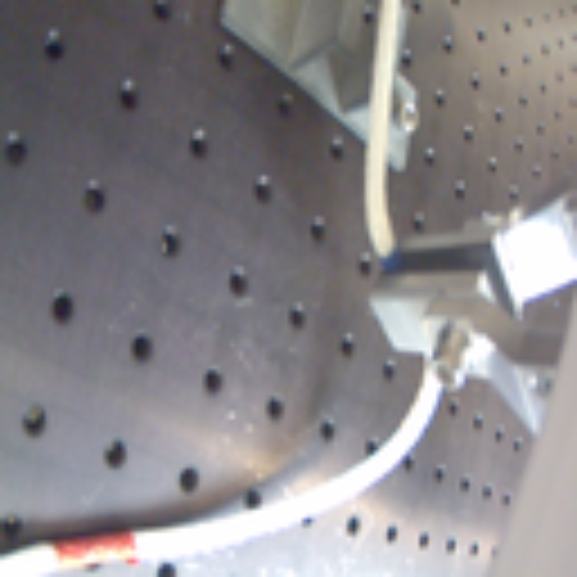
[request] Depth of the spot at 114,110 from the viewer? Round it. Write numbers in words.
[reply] Twelve centimetres.
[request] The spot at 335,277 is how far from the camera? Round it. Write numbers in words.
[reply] Seventeen centimetres.
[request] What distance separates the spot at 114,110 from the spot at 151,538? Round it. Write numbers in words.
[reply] Nine centimetres.
